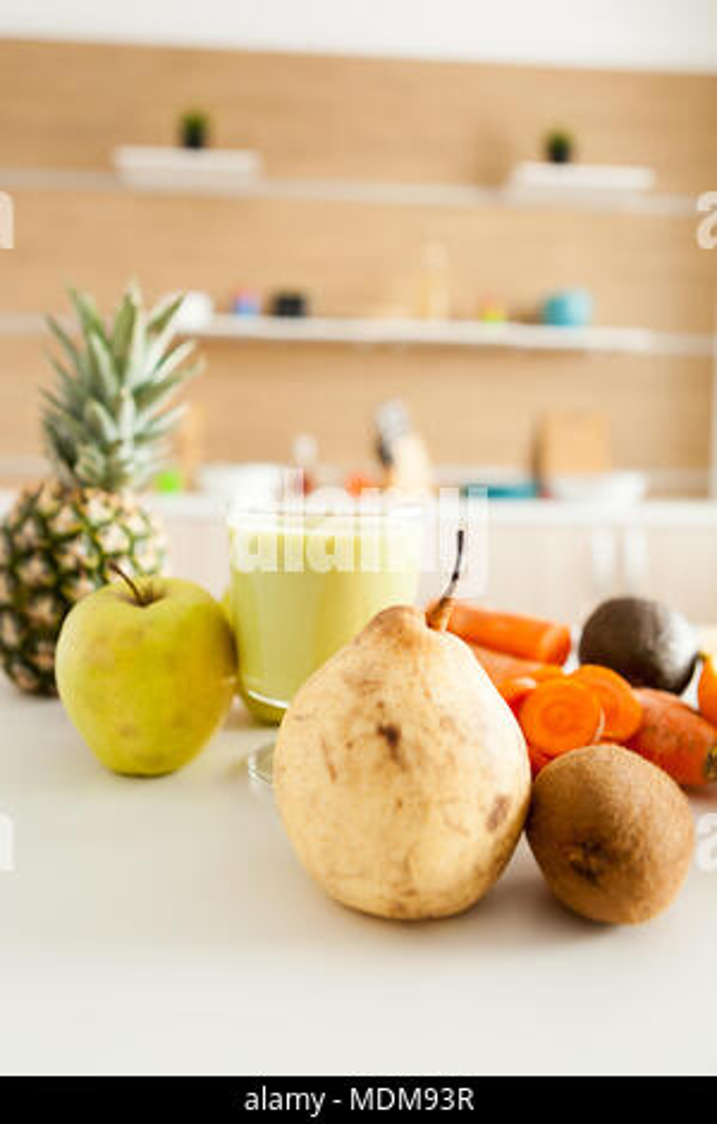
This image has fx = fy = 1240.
The pear @ (402, 771) and the glass of smoothie @ (311, 591) are 18.2 centimeters apart.
The estimated width of the avocado is 5.2 centimeters.
For the pear, the width is 9.6 centimeters.
Looking through the camera, the green apple is about 49.0 centimeters away.
